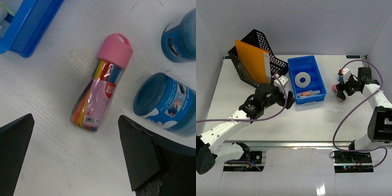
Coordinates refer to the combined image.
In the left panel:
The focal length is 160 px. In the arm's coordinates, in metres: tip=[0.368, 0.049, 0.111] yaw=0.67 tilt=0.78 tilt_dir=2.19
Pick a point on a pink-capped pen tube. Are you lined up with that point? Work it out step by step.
Pink-capped pen tube: at (100, 81)
Spot straight below the gripper: (75, 107)
Gap right in the image ≈ 0.032 m
Gap up in the image ≈ 0.034 m
Image right, in the arm's axes = (cos(yaw), sin(yaw)) = (cos(0.67), sin(0.67)) = (0.784, 0.621)
Image up, in the arm's axes = (-sin(yaw), cos(yaw)) = (-0.621, 0.784)
Move = gap right · image right + gap up · image up = 0.032 · (0.784, 0.621) + 0.034 · (-0.621, 0.784) = (0.004, 0.047) m
Goal = tip + move = (0.368, 0.049) + (0.004, 0.047) = (0.372, 0.096) m
Distance to move = √(0.004² + 0.047²) = 0.047 m
Lined up (within 0.02 m)? 0.047 ≥ 0.02, so no
